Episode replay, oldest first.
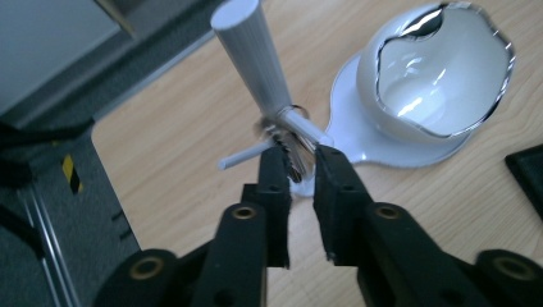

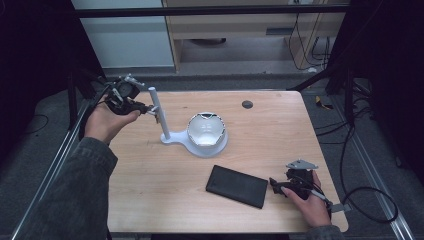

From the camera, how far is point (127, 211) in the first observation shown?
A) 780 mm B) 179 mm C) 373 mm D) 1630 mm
C
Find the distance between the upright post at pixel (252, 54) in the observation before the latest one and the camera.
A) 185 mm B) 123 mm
B
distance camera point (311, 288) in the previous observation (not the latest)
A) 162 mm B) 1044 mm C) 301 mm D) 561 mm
C
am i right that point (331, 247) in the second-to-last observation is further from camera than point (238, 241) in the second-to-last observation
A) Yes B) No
A
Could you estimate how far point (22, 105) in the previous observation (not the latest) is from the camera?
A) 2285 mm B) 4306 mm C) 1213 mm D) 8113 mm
C
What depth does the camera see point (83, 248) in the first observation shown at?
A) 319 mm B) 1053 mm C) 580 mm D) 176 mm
B
